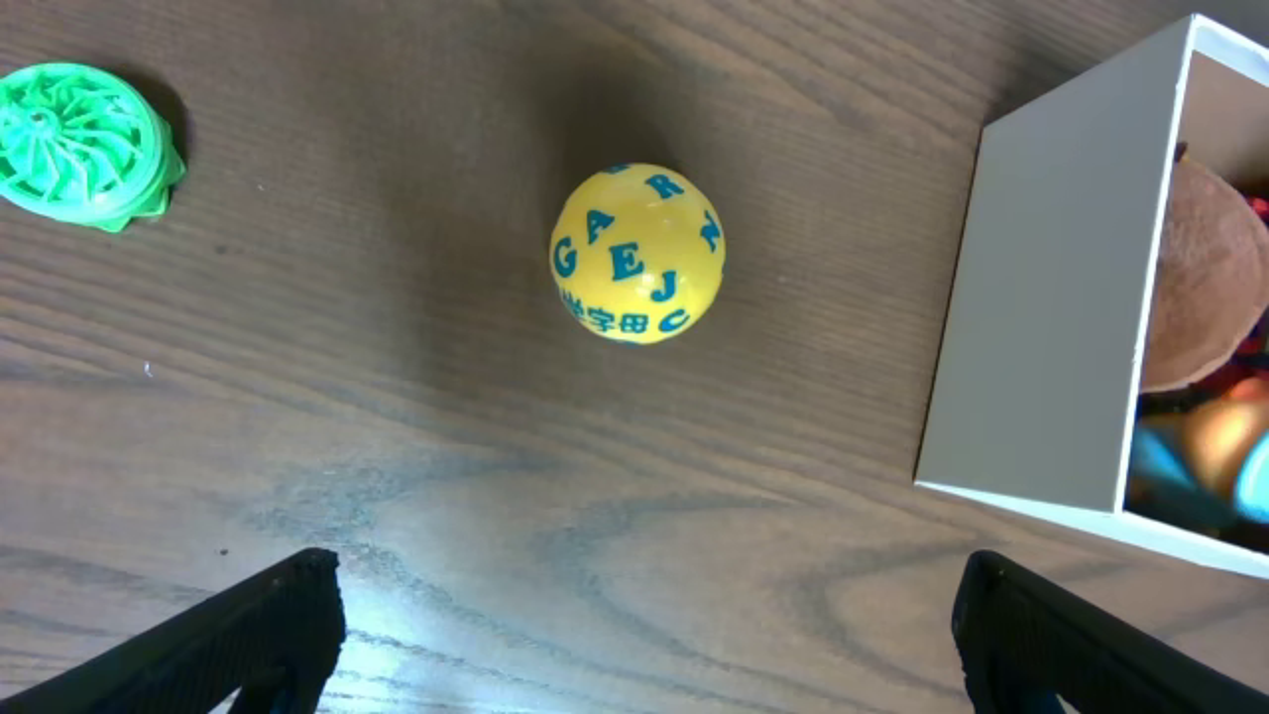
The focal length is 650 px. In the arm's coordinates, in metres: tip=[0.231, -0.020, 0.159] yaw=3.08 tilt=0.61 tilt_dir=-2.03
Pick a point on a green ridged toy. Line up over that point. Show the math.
Green ridged toy: at (90, 161)
Spot straight below the gripper: (523, 483)
Error right in the image ~ -0.147 m
Error up in the image ~ 0.107 m
Image right, in the arm's axes = (cos(yaw), sin(yaw)) = (cos(3.08), sin(3.08)) = (-0.998, 0.062)
Image up, in the arm's axes = (-sin(yaw), cos(yaw)) = (-0.062, -0.998)
Move = error right * image right + error up * image up = -0.147 * (-0.998, 0.062) + 0.107 * (-0.062, -0.998) = (0.140, -0.116) m
New position = tip + move = (0.231, -0.020) + (0.140, -0.116) = (0.371, -0.136) m
Distance to move = sqrt(0.140**2 + (-0.116)**2) = 0.182 m
Lined up already (within 0.02 m)? 0.182 >= 0.02, so no
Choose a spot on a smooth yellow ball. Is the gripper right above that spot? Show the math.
Smooth yellow ball: at (637, 238)
Spot straight below the gripper: (523, 483)
Error right in the image ~ 0.029 m
Error up in the image ~ 0.085 m
Image right, in the arm's axes = (cos(yaw), sin(yaw)) = (cos(3.08), sin(3.08)) = (-0.998, 0.062)
Image up, in the arm's axes = (-sin(yaw), cos(yaw)) = (-0.062, -0.998)
Move = error right * image right + error up * image up = 0.029 * (-0.998, 0.062) + 0.085 * (-0.062, -0.998) = (-0.034, -0.083) m
New position = tip + move = (0.231, -0.020) + (-0.034, -0.083) = (0.197, -0.103) m
Distance to move = sqrt((-0.034)**2 + (-0.083)**2) = 0.090 m
Lined up (within 0.02 m)? 0.090 >= 0.02, so no
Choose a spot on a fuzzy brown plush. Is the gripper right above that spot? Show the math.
Fuzzy brown plush: at (1214, 246)
Spot straight below the gripper: (523, 483)
Error right in the image ~ 0.259 m
Error up in the image ~ 0.096 m
Image right, in the arm's axes = (cos(yaw), sin(yaw)) = (cos(3.08), sin(3.08)) = (-0.998, 0.062)
Image up, in the arm's axes = (-sin(yaw), cos(yaw)) = (-0.062, -0.998)
Move = error right * image right + error up * image up = 0.259 * (-0.998, 0.062) + 0.096 * (-0.062, -0.998) = (-0.264, -0.080) m
New position = tip + move = (0.231, -0.020) + (-0.264, -0.080) = (-0.033, -0.100) m
Distance to move = sqrt((-0.264)**2 + (-0.080)**2) = 0.276 m
Lined up (within 0.02 m)? 0.276 >= 0.02, so no
